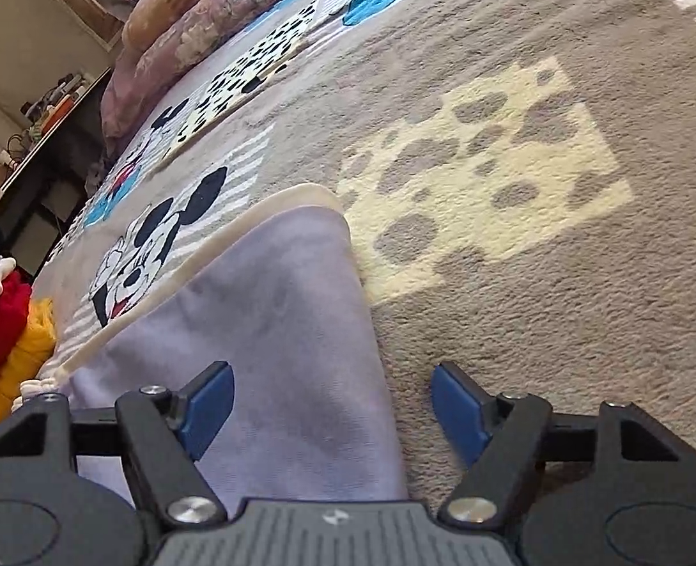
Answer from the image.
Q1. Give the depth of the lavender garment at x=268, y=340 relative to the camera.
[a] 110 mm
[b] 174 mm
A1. b

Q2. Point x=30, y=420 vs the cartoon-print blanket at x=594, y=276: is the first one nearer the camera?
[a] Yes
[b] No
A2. a

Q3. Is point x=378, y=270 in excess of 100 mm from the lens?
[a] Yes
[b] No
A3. a

